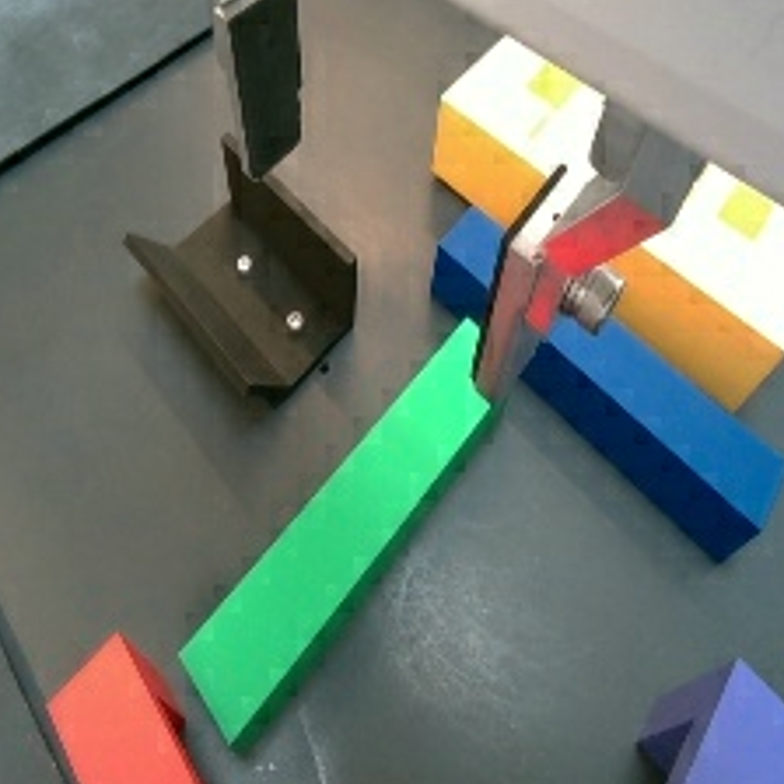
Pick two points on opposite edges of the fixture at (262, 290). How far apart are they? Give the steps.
Physical size ≈ 11.9 cm
Edge pixels: (200, 228), (328, 356)
Size in the image = √((328 − 200)² + (356 − 228)²) = 181 px
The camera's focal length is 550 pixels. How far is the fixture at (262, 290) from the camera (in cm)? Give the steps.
Depth = focal length × physical size ÷ size in the image = 550 × 11.9 ÷ 181 = 36.2 cm
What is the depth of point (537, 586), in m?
0.28
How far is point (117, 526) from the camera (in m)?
0.30
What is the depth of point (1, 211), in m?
0.40
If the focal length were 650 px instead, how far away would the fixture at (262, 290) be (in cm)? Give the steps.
Depth = focal length × physical size ÷ size in the image = 650 × 11.9 ÷ 181 = 42.7 cm
